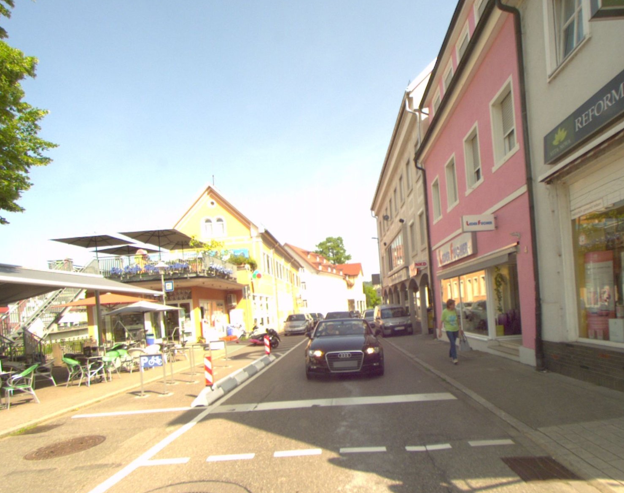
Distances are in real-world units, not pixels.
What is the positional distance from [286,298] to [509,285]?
33050 millimetres

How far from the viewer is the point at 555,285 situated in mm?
6727

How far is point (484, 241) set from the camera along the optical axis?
10307mm

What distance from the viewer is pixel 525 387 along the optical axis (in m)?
7.43

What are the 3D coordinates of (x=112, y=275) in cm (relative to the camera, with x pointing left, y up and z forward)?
(1206, -192, 2487)

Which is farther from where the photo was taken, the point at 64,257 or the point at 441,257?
the point at 64,257

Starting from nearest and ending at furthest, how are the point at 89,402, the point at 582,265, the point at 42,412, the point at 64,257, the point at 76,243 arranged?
the point at 582,265 → the point at 42,412 → the point at 89,402 → the point at 64,257 → the point at 76,243

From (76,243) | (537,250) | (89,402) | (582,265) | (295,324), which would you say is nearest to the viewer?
(582,265)

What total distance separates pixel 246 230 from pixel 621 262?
2810cm

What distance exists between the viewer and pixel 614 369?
504 centimetres

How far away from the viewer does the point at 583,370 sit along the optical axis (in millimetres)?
5710

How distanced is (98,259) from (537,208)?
2037cm

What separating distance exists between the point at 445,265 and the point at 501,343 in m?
4.39

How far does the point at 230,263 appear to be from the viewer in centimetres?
2588

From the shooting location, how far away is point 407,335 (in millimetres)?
20625

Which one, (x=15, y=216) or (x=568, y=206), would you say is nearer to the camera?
(x=568, y=206)

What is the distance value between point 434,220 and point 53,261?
19026 millimetres

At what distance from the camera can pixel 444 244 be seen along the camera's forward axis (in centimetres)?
1419

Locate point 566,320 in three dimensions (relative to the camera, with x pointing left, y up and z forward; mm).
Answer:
(-4575, -1299, 6338)

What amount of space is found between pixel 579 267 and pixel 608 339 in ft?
4.35

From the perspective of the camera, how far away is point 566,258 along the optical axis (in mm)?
6462

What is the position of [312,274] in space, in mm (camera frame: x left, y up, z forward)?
(-431, -5217, 69053)

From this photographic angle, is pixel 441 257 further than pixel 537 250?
Yes
